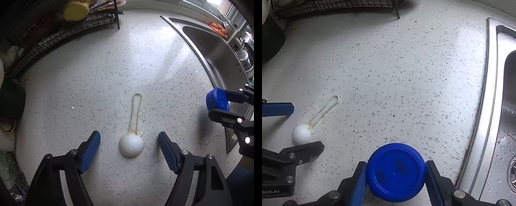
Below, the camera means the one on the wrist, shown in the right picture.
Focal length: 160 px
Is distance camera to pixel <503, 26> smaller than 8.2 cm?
no
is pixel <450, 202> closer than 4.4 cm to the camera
no
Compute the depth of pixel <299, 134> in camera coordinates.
Approximately 16.5 cm.
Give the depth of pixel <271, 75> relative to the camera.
Depth: 25.0 cm.
